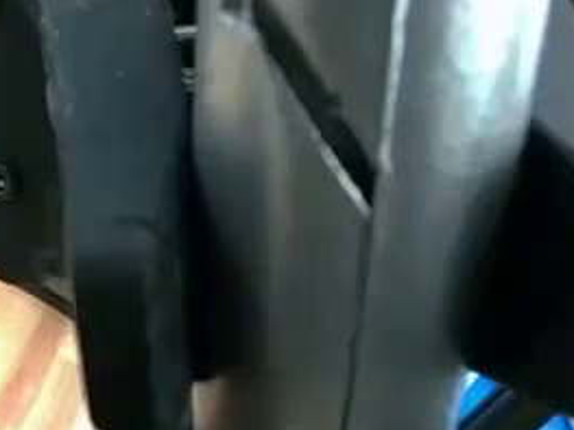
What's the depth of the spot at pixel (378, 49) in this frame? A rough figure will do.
about 5 centimeters
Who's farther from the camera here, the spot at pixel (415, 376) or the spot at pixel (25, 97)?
the spot at pixel (25, 97)
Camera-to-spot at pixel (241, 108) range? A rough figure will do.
about 5 centimeters
